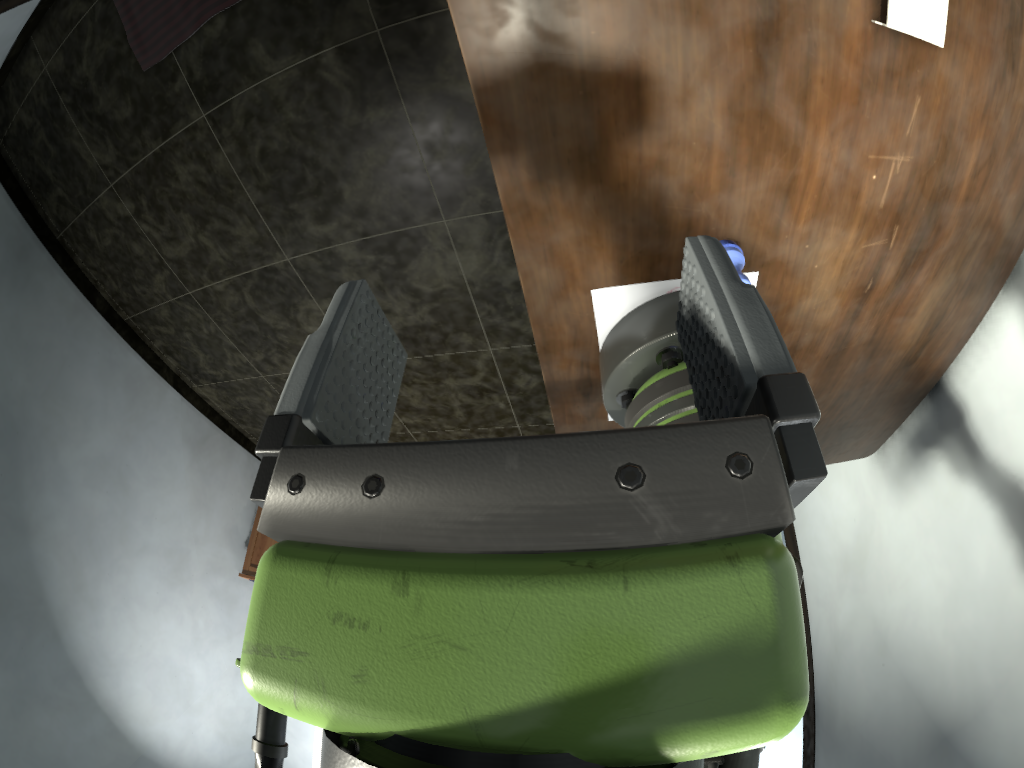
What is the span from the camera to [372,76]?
76.5cm

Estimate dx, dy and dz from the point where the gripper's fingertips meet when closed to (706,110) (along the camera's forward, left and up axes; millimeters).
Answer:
(79, -117, 146)

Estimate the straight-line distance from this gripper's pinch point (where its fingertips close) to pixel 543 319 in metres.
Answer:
0.245

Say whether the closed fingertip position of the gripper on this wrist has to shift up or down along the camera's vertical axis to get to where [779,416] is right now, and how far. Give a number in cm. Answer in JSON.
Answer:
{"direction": "down", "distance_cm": 3.2}

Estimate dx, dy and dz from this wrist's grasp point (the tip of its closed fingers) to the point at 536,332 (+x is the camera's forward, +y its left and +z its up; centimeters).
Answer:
(25.6, -1.8, 2.1)

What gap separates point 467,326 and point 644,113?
1264 mm

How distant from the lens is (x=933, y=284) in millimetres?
276

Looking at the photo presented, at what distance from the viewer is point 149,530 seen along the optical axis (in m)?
1.467

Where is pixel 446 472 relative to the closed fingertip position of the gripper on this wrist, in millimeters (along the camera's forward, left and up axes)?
(-60, 16, -41)

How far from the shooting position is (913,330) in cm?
33.2

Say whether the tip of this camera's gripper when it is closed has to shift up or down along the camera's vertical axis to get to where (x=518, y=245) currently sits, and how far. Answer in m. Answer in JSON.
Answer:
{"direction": "up", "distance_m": 0.079}

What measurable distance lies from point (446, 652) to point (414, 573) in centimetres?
1.3

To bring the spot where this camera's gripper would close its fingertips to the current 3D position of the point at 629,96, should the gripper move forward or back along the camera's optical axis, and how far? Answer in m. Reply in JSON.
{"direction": "forward", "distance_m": 0.079}

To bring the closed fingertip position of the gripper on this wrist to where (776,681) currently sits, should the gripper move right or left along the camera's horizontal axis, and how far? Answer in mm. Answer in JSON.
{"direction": "right", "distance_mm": 30}

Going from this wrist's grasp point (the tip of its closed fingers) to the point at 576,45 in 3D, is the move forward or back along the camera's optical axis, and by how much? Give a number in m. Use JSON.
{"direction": "forward", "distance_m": 0.056}

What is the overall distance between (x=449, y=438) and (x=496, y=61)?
6.572 feet

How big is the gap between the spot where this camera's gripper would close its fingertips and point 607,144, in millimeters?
177

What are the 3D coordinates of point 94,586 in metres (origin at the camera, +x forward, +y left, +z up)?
(1.060, 1.870, -0.907)

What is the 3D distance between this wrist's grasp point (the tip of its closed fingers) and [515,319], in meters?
1.306

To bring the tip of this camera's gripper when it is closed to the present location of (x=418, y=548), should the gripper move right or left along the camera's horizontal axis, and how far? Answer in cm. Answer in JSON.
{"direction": "left", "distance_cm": 2.0}
